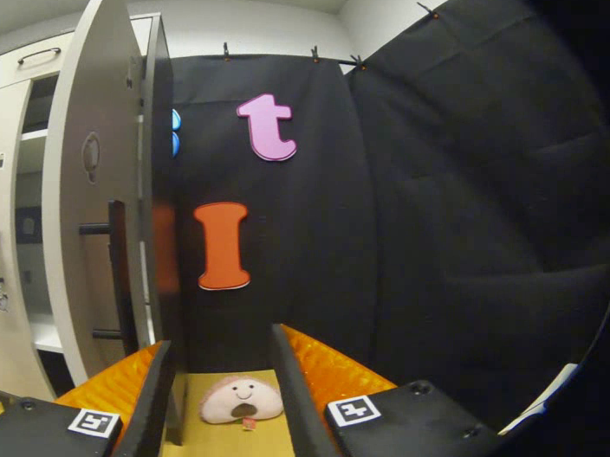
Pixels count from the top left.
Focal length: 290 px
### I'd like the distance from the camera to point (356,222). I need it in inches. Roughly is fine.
30 in

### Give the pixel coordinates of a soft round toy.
(241,399)

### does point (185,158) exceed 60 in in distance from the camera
no

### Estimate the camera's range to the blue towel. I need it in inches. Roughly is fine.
not in view

